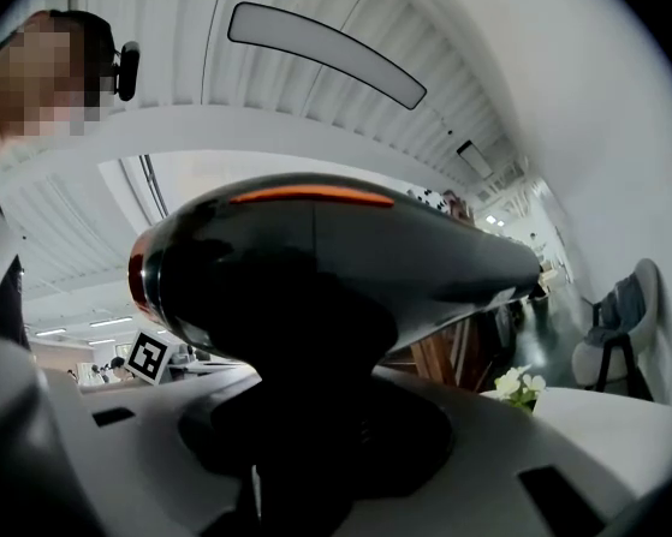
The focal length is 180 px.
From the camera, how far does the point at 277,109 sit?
1042 millimetres

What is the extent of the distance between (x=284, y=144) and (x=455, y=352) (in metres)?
1.999

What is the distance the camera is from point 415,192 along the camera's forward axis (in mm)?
6031

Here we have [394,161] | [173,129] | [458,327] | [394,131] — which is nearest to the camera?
[173,129]

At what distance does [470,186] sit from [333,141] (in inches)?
128.40

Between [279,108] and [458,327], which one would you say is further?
[458,327]

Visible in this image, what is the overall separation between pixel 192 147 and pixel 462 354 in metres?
2.459

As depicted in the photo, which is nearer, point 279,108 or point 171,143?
point 171,143

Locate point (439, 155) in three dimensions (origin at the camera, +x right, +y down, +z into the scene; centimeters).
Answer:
(139.0, -149.1, 204.3)

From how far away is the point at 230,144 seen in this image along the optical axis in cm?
97.8

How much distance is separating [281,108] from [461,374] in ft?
8.005

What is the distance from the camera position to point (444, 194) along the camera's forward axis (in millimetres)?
2564

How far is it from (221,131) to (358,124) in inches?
44.53

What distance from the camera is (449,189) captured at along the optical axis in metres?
2.624

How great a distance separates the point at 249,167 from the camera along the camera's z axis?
4022mm

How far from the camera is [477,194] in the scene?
3368mm

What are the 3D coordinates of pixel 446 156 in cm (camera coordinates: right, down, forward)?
(153.7, -152.6, 209.3)

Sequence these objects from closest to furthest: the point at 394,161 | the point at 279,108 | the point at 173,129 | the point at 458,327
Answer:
the point at 173,129
the point at 279,108
the point at 458,327
the point at 394,161

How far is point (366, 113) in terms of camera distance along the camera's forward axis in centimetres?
128.8

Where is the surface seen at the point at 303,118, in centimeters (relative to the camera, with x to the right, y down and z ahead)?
(-23.2, -118.7, 118.0)

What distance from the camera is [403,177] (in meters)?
1.964

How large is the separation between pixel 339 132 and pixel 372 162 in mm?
448

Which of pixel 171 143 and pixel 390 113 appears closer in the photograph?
pixel 171 143
